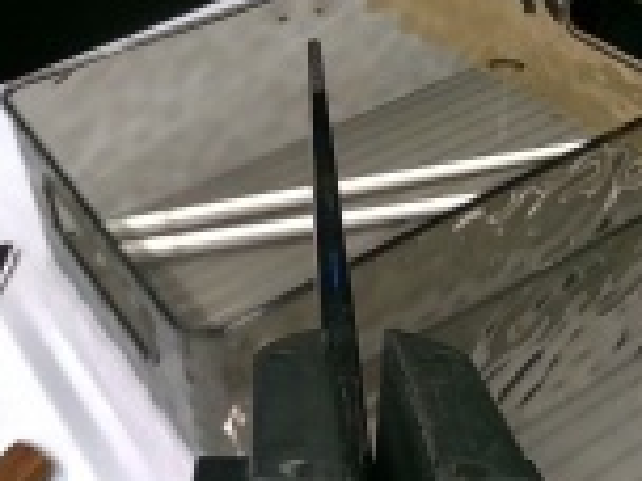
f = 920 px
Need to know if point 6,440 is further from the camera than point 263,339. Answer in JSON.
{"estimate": true}
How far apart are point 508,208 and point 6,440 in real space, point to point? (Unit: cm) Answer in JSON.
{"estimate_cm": 18.7}
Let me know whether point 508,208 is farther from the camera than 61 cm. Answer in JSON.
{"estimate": false}
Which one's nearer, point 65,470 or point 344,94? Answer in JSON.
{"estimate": "point 65,470"}
